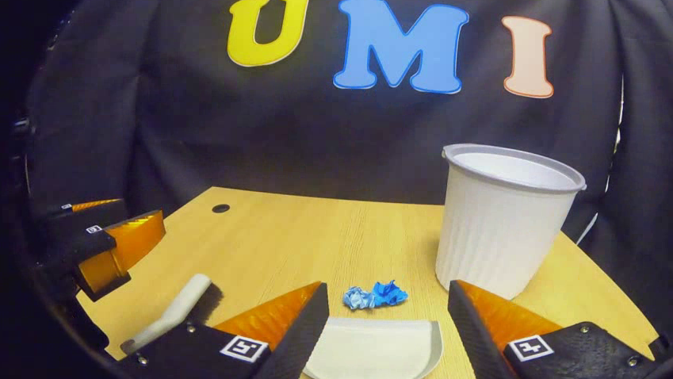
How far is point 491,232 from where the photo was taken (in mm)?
267

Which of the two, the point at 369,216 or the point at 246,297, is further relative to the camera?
the point at 369,216

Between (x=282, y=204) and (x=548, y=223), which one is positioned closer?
(x=548, y=223)

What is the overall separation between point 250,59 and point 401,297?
72.3cm

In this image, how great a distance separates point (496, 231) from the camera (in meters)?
0.262

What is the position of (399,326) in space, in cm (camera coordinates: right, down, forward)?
(7.7, 22.0, 30.1)

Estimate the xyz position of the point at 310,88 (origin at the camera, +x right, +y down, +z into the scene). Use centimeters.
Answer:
(-7.6, -28.6, 59.5)

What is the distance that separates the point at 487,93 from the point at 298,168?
1.832 ft

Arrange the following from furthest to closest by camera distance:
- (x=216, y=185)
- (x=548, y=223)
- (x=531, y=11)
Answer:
(x=216, y=185) > (x=531, y=11) > (x=548, y=223)

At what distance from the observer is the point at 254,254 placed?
1.566ft

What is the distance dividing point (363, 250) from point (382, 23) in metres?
0.597

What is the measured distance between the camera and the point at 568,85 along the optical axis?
424mm

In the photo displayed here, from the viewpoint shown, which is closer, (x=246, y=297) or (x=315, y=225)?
(x=246, y=297)

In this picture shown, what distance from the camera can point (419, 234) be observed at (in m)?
0.545

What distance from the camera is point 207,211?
641mm

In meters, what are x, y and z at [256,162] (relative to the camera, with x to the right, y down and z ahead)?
(-0.240, -0.088, 0.724)

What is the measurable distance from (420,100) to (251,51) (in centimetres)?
48.5

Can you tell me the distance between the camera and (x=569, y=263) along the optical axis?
35.2 centimetres

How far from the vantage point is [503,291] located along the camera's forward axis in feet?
0.958

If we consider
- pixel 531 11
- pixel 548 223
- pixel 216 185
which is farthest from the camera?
pixel 216 185

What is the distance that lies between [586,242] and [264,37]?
1.297 m

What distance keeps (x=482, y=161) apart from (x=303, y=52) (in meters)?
0.513

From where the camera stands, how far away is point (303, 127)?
0.646m
